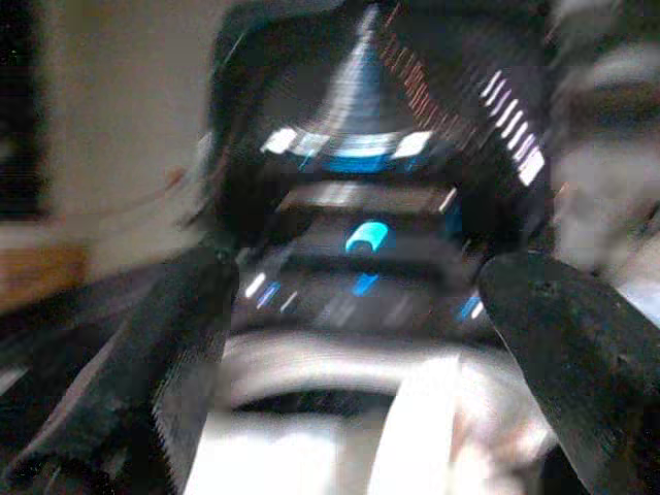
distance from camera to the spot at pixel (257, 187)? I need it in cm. 54.0 cm
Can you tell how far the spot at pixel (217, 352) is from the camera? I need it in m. 0.085 m
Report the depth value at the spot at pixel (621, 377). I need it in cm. 6.2 cm
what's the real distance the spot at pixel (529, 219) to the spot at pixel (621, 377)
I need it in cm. 45.4 cm
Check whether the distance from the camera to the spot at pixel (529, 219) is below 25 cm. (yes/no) no
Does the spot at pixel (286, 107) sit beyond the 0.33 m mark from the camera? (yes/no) yes
